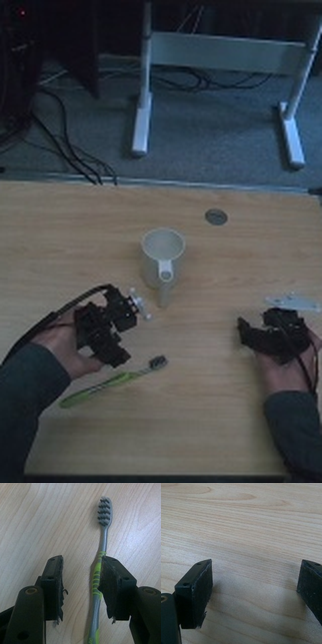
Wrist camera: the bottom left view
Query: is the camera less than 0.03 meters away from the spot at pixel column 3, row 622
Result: No.
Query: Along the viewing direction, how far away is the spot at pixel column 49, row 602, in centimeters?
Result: 7.8
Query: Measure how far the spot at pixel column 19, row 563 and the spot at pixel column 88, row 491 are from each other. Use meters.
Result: 0.110
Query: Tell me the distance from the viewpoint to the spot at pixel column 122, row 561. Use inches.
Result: 6.5
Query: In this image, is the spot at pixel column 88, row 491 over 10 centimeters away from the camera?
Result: Yes.
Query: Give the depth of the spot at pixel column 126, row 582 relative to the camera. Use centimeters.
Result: 7.7
